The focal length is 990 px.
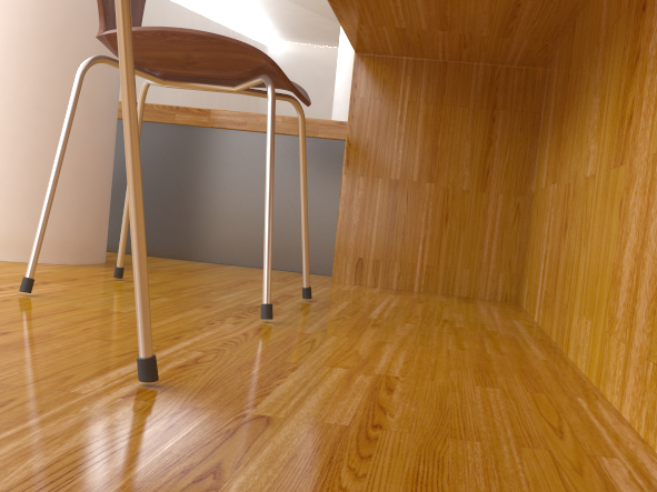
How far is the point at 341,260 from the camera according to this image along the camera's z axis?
2.38 metres

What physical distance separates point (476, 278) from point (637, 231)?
1.37 meters

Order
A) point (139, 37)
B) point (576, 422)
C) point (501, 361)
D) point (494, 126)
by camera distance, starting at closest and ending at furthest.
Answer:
1. point (576, 422)
2. point (501, 361)
3. point (139, 37)
4. point (494, 126)

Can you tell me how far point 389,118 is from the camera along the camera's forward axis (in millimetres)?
2355

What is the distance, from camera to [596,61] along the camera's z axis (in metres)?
1.42

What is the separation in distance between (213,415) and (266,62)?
2.66 ft

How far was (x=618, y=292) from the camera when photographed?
3.39ft

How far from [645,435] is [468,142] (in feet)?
5.12

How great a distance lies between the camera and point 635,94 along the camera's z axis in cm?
107

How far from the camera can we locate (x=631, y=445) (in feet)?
2.62

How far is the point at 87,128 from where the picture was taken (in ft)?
7.00

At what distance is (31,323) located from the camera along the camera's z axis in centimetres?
117

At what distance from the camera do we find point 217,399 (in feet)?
2.71

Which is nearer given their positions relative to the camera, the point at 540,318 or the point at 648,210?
the point at 648,210

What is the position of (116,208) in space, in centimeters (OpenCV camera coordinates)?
(-58, -10, 270)

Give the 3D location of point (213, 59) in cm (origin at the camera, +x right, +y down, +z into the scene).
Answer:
(-17, -28, 148)

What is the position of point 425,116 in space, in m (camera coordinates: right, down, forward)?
(0.23, -0.31, 2.35)

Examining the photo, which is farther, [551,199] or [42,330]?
[551,199]

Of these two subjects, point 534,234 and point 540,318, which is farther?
point 534,234

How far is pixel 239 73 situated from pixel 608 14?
56 cm

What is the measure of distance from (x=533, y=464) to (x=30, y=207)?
1.58 m

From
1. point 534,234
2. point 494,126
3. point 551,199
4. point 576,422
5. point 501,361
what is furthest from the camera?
point 494,126

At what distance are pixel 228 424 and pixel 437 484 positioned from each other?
185mm
